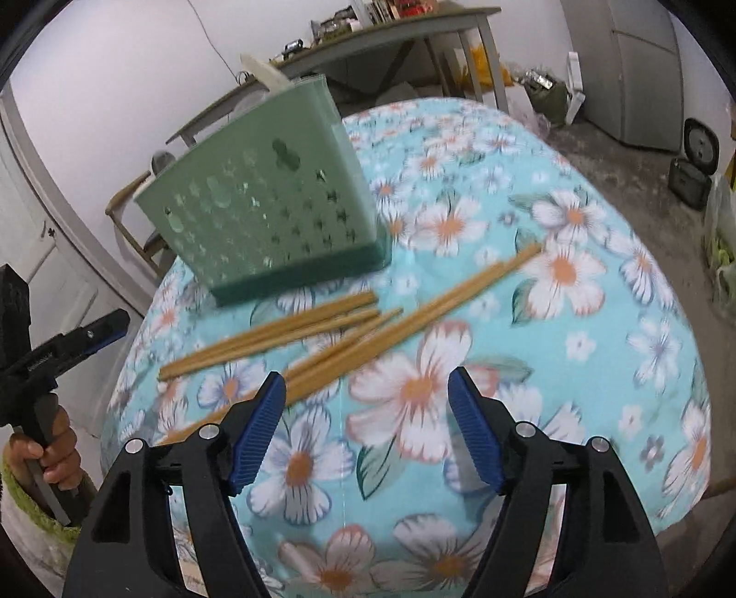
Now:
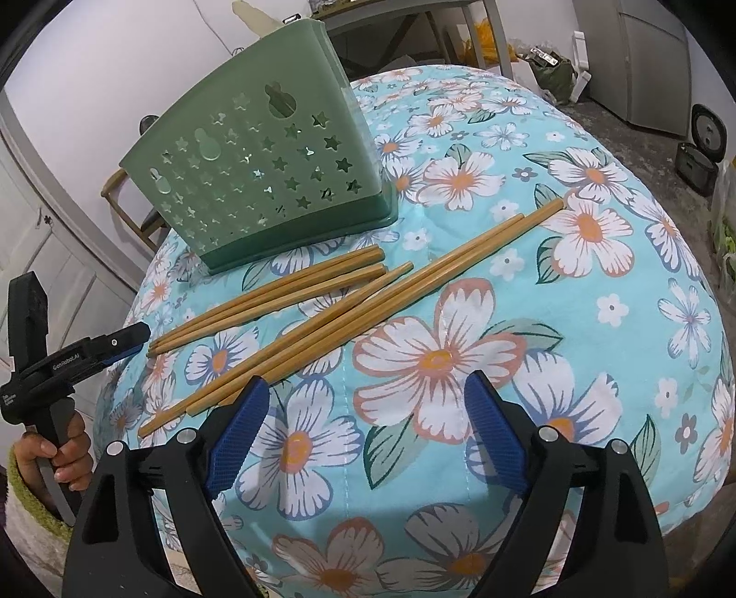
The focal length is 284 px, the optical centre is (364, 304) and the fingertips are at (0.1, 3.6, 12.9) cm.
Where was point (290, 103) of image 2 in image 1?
[295, 159]
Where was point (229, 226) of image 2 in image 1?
[237, 265]
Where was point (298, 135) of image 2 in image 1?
[302, 188]
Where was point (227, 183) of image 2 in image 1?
[236, 228]
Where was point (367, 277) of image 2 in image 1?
[363, 318]
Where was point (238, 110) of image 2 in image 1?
[247, 163]
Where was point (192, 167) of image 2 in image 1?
[205, 211]
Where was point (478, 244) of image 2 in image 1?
[460, 290]
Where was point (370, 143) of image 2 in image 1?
[366, 195]
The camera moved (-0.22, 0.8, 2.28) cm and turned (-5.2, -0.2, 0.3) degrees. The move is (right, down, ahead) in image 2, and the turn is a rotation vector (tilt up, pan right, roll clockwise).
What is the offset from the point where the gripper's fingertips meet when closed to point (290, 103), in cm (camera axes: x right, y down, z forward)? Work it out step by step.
Match in image 1: (295, 159)
Lens distortion: too large to triangulate
Depth ~ 12.2 cm
Right of the camera ~ -4.0 cm
Down from the camera ~ -10.9 cm
Offset = (right, down, depth) - fingertips = (-4.0, -10.9, 12.2) - (0.1, 3.6, 12.9) = (-4.1, -14.5, -0.7) cm
Between the fingers? no
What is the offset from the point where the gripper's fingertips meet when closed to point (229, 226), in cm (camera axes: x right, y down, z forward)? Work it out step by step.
Match in image 1: (237, 265)
Lens distortion: too large to triangulate
Depth ~ 19.8 cm
Right of the camera ~ -10.6 cm
Down from the camera ~ -6.1 cm
Offset = (right, down, depth) - fingertips = (-10.6, -6.1, 19.8) - (0.1, 3.6, 12.9) = (-10.7, -9.7, 6.9) cm
Between the fingers? no
